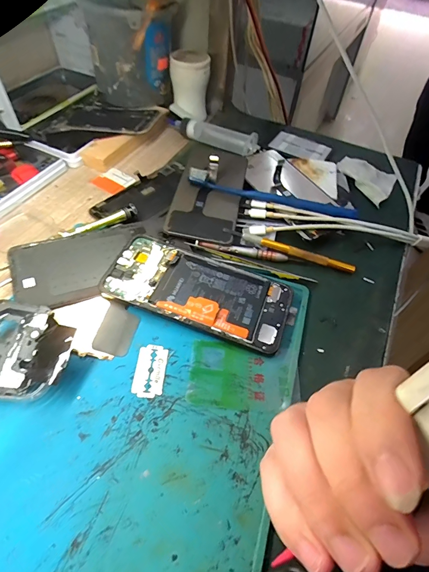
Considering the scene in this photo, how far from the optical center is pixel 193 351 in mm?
269

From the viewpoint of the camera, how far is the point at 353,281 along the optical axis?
0.33m

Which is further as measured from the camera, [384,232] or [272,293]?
[384,232]

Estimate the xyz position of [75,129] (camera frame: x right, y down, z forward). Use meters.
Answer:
(-0.190, -0.214, 0.453)

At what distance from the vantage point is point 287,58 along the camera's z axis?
987mm

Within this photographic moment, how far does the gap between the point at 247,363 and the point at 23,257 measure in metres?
0.22

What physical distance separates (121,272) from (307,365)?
17.9 cm

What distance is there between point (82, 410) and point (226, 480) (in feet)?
0.37

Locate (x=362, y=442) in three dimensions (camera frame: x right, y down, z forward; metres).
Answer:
(0.049, 0.052, 0.111)

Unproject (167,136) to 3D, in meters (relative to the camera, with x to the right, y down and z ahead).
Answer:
(-0.068, -0.219, 0.486)

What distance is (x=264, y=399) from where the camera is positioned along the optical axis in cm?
25.0

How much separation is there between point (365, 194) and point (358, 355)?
0.763 ft

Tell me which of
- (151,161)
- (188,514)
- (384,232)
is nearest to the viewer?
(188,514)

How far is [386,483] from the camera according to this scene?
0.10m

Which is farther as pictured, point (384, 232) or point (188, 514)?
point (384, 232)

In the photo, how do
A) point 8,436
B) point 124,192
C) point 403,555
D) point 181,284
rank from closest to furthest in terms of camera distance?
point 403,555 → point 8,436 → point 181,284 → point 124,192

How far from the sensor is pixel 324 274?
328mm

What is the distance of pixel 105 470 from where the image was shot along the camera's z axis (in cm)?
21.7

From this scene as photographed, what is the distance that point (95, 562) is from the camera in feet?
0.62

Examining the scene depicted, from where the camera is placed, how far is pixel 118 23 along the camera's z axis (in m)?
0.41

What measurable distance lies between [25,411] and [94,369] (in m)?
0.05

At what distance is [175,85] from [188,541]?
511 millimetres
